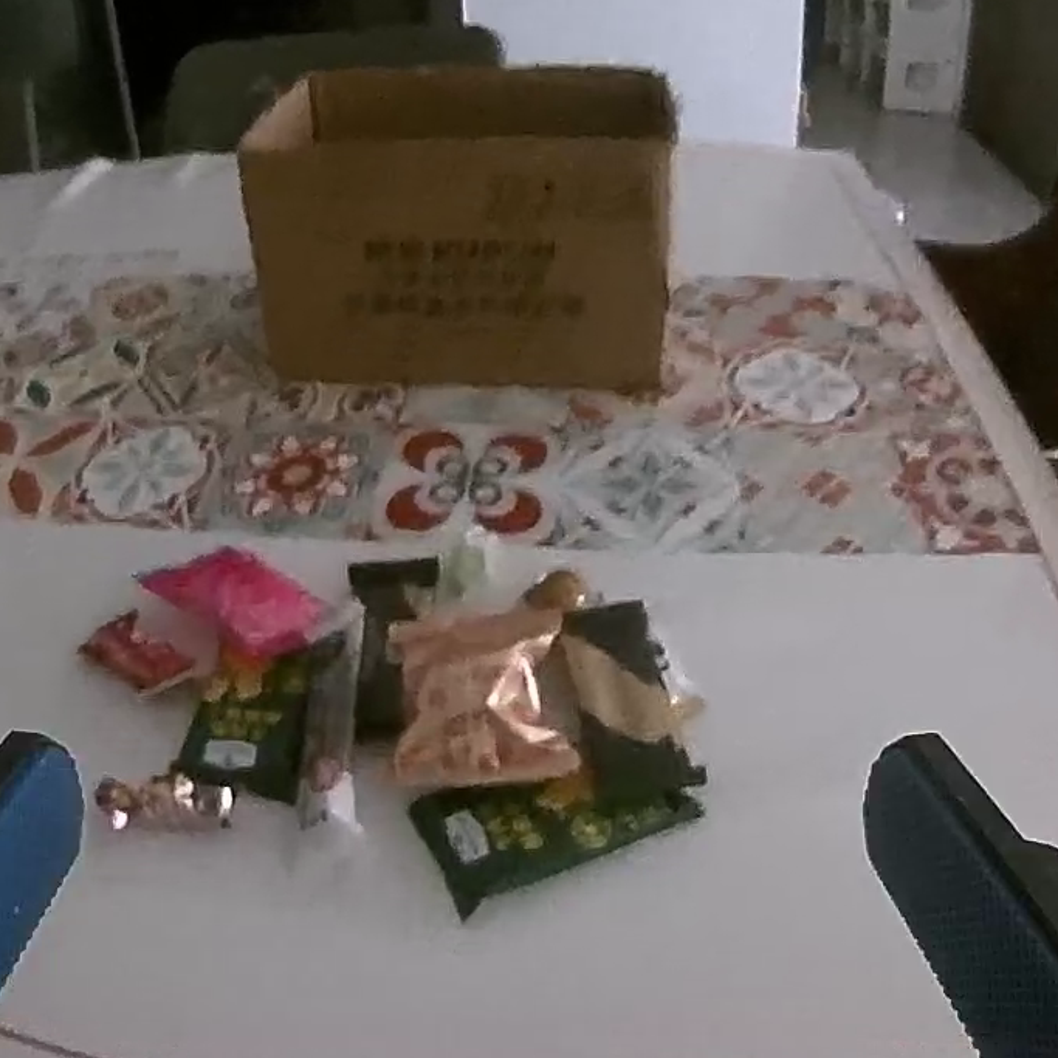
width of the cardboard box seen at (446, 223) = 226 mm
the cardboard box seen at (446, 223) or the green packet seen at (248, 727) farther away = The cardboard box
